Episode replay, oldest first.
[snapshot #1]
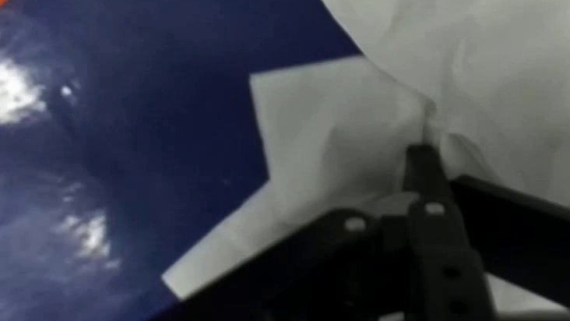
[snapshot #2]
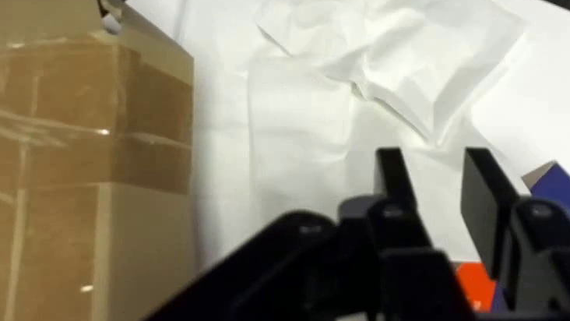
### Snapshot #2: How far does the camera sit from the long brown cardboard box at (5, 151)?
19.2cm.

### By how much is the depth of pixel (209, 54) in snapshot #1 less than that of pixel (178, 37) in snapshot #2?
12.9cm.

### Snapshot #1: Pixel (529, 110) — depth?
16.7cm.

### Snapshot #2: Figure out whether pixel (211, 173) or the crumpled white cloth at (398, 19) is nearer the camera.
Pixel (211, 173).

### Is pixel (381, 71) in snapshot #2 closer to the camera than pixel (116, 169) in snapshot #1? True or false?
False.

